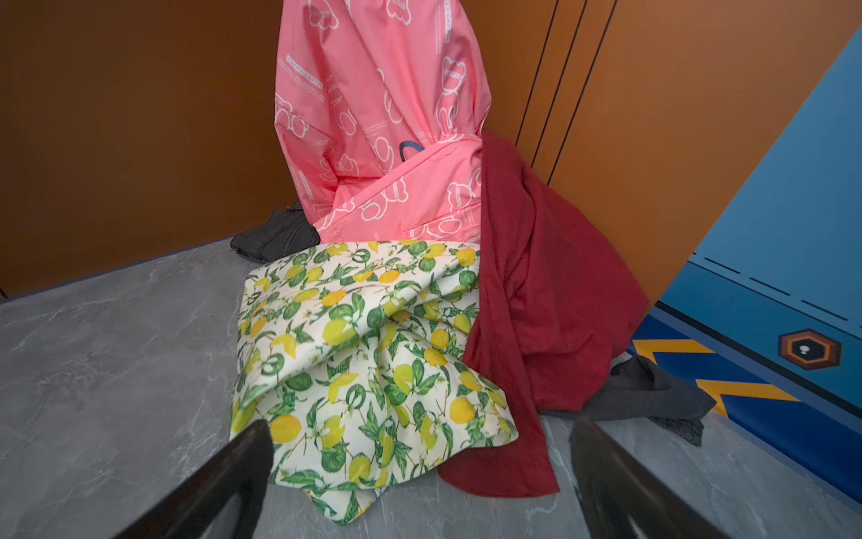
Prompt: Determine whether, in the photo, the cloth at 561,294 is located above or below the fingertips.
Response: above

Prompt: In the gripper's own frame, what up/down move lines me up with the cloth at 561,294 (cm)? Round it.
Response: down 11cm

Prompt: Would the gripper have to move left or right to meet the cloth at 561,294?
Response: right

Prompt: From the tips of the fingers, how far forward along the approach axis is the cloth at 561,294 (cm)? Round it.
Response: 24cm

